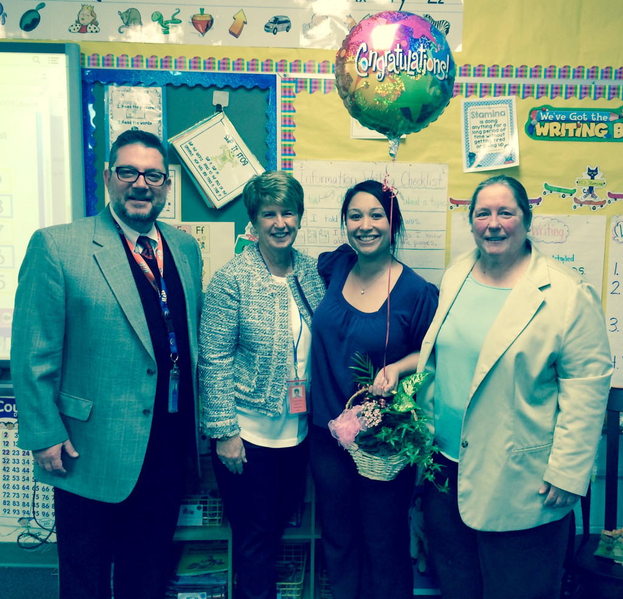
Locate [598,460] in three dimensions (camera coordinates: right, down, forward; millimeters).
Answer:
(1359, 762, 2131)

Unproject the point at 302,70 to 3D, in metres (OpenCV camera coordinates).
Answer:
(-0.04, -1.01, 1.99)

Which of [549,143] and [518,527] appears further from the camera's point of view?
[549,143]

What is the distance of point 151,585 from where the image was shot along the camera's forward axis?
158 centimetres

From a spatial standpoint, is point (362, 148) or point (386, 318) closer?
point (386, 318)

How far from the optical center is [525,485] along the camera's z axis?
1.34 metres

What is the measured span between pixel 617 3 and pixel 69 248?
2477 mm

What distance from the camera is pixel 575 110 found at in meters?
2.03

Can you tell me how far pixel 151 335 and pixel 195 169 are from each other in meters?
0.90

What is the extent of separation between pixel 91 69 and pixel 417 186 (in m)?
1.52

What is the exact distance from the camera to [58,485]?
141 centimetres

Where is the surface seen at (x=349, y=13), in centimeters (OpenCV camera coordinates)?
(17, -125, 196)

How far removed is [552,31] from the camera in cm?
201

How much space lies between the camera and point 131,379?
1.40 metres

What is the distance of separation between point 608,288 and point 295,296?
153cm

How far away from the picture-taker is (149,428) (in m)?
1.43

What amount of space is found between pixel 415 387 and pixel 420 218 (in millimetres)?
974

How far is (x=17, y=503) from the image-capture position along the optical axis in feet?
6.91

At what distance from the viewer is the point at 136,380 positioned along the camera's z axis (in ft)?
4.59

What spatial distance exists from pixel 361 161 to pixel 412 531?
5.40ft
